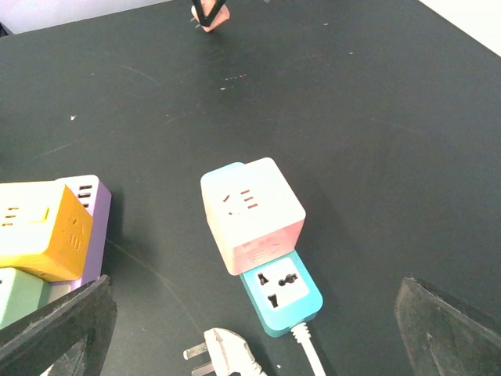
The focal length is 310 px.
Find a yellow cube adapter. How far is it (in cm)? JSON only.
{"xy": [45, 225], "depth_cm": 21.1}
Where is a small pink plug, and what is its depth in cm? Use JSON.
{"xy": [221, 17], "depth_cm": 47.3}
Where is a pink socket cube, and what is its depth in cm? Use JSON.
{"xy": [254, 211], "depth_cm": 21.0}
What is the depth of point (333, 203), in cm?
31.6
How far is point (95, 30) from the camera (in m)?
0.51
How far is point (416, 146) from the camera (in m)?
0.35
